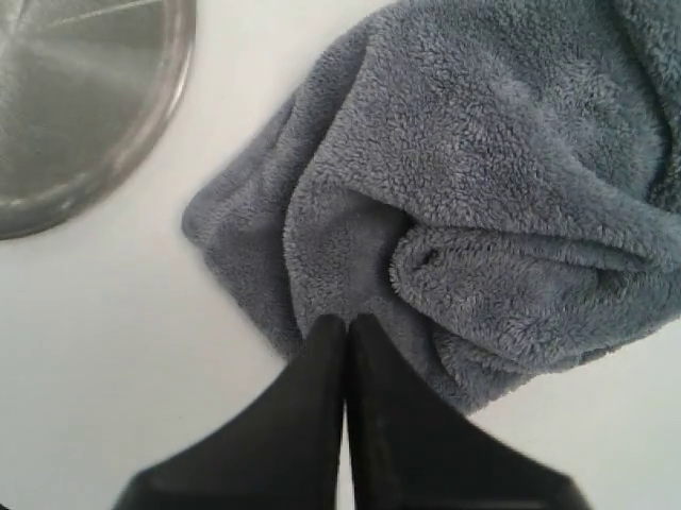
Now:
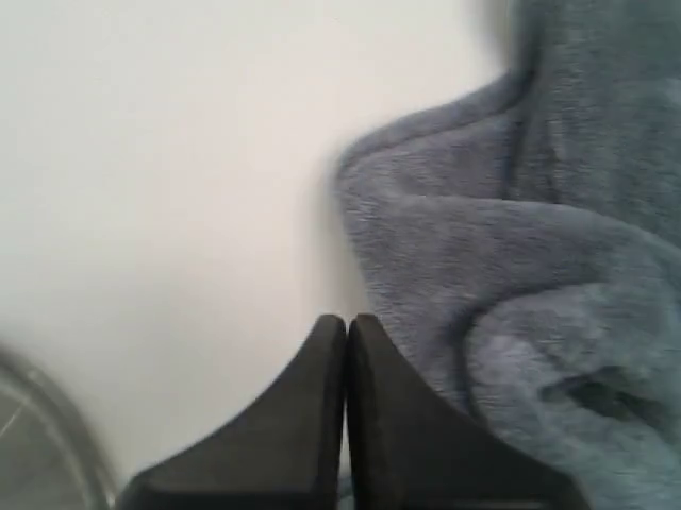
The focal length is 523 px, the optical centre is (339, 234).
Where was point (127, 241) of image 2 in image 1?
out of view
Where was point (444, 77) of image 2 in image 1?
out of view
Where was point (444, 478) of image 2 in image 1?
on the gripper
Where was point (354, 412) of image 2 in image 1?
on the gripper
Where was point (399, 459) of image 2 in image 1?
on the gripper
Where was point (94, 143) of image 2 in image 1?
out of view
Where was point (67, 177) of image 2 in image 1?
out of view
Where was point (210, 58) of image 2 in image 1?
out of view
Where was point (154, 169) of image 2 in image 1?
out of view
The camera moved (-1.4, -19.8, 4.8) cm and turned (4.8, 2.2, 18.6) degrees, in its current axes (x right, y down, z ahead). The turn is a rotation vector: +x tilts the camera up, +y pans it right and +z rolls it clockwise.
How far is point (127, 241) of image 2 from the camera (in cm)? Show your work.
In image 1: out of view, so can't triangulate
Depth ≈ 27.5 cm
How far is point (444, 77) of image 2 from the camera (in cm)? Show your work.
In image 1: out of view, so can't triangulate
Depth ≈ 25.5 cm
